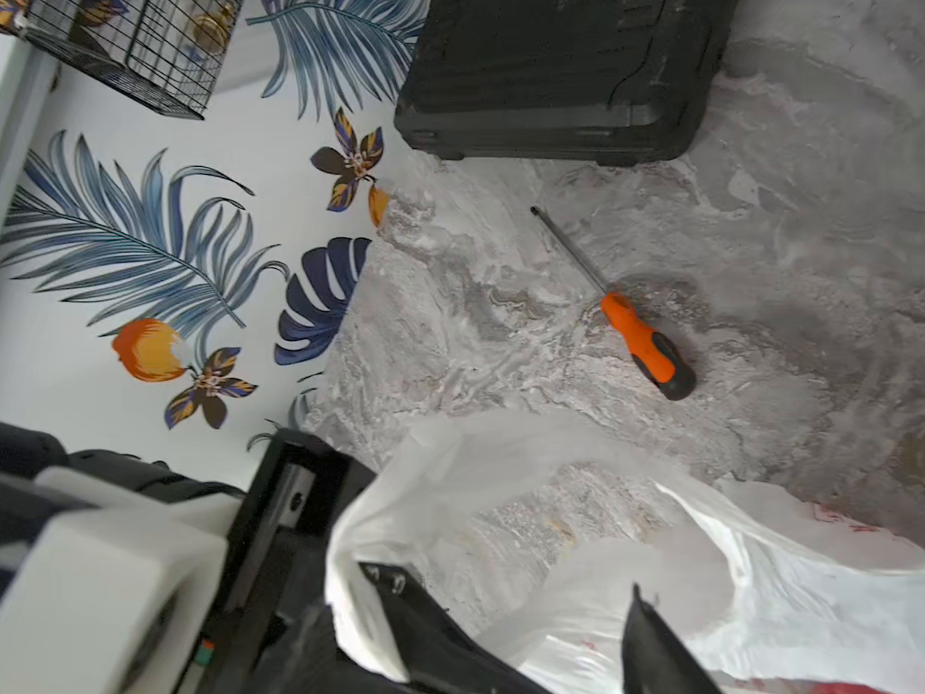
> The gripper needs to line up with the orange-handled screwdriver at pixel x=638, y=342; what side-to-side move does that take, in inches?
right 5.1 in
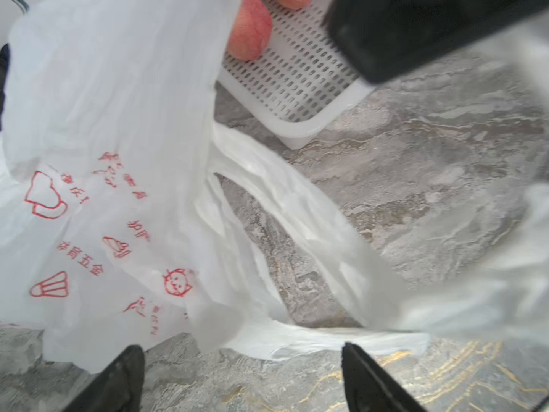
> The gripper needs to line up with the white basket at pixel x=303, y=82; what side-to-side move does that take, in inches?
right 3.3 in
